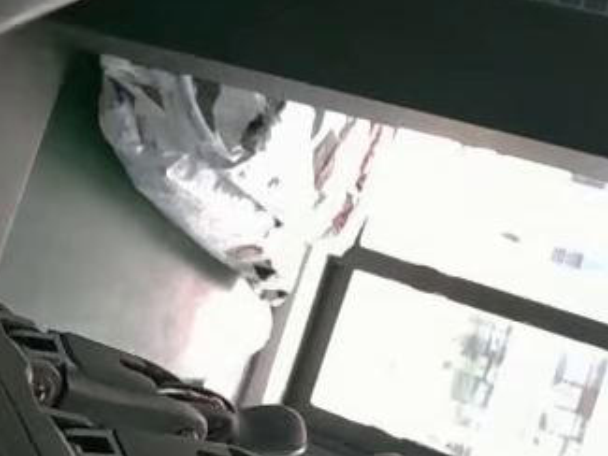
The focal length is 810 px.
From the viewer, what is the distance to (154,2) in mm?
384

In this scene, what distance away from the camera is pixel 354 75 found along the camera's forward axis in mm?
343

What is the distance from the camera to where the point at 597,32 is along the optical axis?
311mm

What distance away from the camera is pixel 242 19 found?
1.202 feet

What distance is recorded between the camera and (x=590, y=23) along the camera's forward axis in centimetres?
31.3
